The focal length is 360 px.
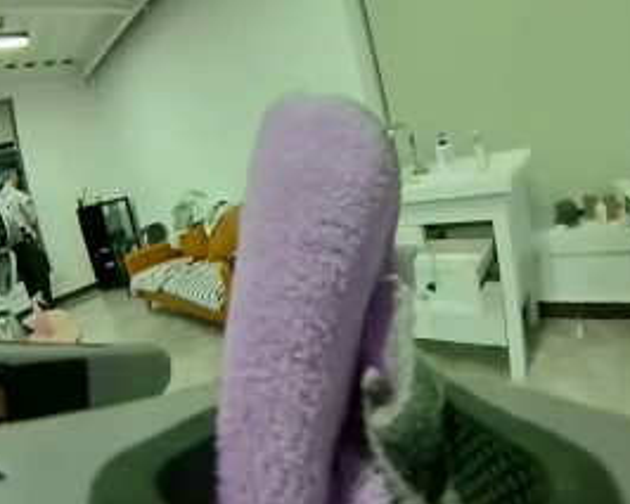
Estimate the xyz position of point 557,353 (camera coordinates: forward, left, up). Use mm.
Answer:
(1231, -944, -440)

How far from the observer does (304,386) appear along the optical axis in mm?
69

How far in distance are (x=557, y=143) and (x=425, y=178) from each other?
63.7 cm

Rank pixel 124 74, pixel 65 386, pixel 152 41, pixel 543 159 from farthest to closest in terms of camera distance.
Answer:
pixel 124 74
pixel 152 41
pixel 543 159
pixel 65 386

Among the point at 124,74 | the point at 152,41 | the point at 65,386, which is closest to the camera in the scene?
the point at 65,386

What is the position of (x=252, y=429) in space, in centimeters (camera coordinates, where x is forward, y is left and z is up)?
(7.0, 1.3, -3.5)

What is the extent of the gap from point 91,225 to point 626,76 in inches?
195.83

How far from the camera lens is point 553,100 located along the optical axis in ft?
4.12

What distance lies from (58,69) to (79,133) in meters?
0.88

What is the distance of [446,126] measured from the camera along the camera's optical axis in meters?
1.63

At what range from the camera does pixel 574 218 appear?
1313 millimetres

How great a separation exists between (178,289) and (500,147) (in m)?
2.08

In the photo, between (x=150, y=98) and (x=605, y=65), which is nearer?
(x=605, y=65)

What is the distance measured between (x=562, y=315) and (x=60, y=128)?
206.55 inches

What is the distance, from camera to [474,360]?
1389 millimetres

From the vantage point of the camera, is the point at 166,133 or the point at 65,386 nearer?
the point at 65,386

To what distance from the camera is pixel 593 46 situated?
105.7 cm

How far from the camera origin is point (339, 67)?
171.0 cm

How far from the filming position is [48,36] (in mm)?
3001

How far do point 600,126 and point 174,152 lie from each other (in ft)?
10.47

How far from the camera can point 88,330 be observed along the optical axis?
292.2cm

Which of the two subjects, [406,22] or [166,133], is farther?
[166,133]

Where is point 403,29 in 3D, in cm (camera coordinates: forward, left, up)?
(156.6, -43.9, 113.8)
